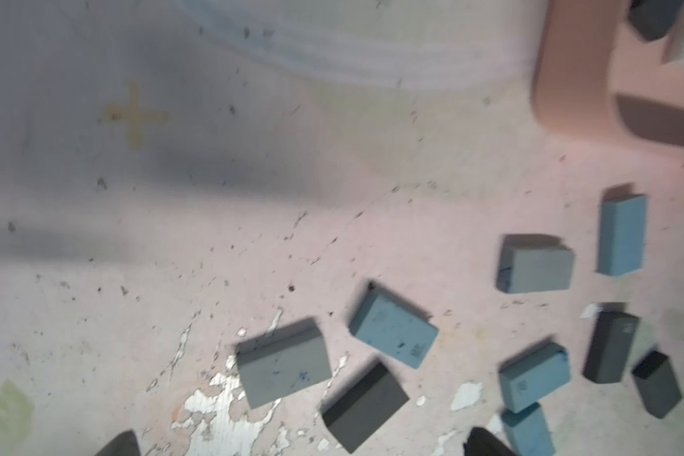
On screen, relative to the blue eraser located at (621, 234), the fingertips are lower.
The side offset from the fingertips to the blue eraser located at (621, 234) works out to 8 inches to the right.
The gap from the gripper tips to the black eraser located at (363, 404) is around 4 inches.
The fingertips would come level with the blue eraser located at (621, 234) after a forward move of 5 inches.
